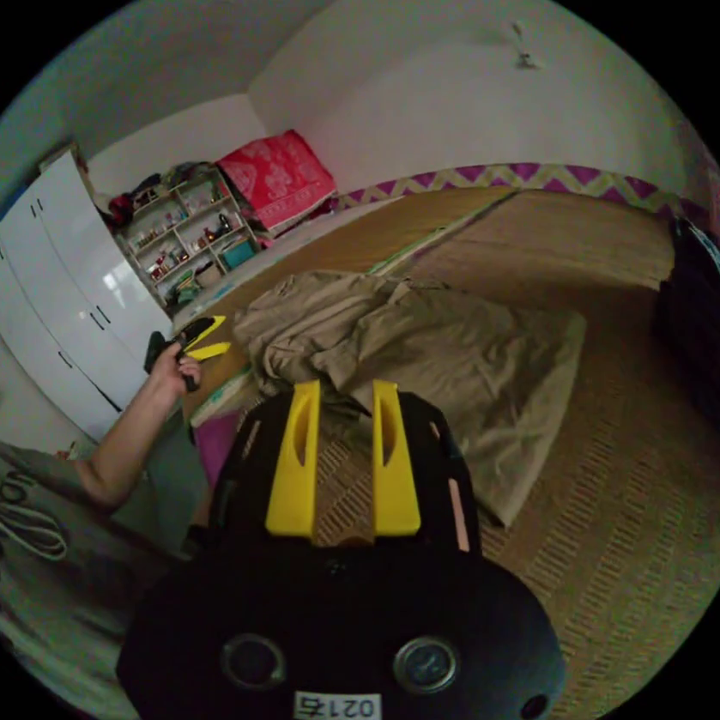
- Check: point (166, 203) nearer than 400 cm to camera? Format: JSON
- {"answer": true}
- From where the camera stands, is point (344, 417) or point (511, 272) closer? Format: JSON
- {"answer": "point (344, 417)"}
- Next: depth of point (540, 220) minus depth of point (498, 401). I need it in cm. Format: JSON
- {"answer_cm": 41.8}
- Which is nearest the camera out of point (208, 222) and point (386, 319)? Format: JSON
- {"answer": "point (386, 319)"}
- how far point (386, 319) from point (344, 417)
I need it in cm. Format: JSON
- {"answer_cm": 18.7}
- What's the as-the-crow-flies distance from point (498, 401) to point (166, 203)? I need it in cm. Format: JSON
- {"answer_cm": 320.2}
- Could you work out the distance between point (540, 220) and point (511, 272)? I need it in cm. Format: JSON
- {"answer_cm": 50.7}
